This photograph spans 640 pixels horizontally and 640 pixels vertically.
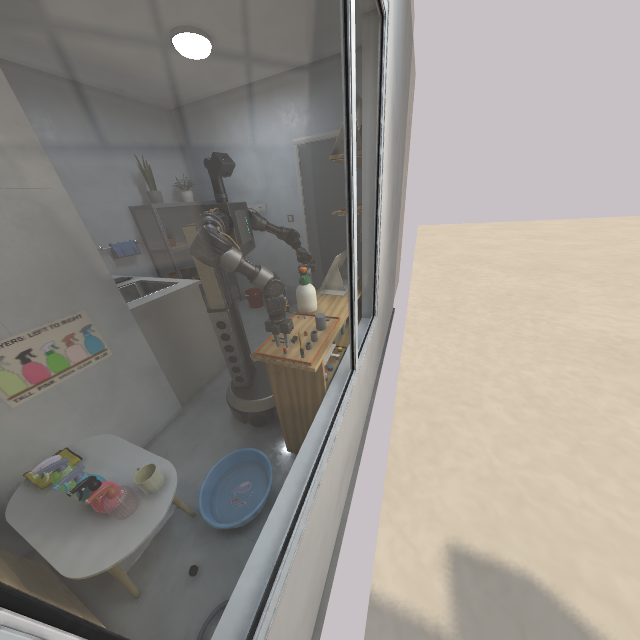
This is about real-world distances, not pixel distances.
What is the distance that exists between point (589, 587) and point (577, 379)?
20.730 feet

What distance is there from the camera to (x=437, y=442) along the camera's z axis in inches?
248.71

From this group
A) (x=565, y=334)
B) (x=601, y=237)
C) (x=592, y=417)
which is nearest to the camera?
(x=592, y=417)

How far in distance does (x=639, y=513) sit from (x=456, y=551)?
3.953 m

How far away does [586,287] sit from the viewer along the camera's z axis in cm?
1397.4

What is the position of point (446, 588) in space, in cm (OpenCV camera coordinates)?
(223.5, 474.5, 401.6)

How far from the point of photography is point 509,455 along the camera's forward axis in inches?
230.69

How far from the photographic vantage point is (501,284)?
15.483 meters

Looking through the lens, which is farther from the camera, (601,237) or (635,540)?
(601,237)

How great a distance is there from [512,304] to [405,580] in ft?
45.896

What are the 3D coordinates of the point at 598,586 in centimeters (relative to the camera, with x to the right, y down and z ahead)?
(476.9, 456.4, 389.2)

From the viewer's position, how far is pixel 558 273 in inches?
642.99

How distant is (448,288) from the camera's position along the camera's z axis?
15.658 meters

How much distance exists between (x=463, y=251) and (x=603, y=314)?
14.461 metres

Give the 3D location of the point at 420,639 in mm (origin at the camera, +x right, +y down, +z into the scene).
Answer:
(1585, 5040, 3585)

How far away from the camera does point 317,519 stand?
765 millimetres

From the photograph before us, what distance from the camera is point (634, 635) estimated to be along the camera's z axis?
11.339 feet

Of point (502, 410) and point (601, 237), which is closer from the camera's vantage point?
point (502, 410)

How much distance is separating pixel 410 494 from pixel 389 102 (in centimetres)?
685.8

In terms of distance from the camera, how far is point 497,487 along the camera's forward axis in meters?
5.272

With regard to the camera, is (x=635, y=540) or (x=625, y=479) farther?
(x=625, y=479)

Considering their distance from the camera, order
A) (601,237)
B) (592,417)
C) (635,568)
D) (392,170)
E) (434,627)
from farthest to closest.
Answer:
1. (601,237)
2. (592,417)
3. (635,568)
4. (434,627)
5. (392,170)

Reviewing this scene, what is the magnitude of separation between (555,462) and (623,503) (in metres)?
1.075
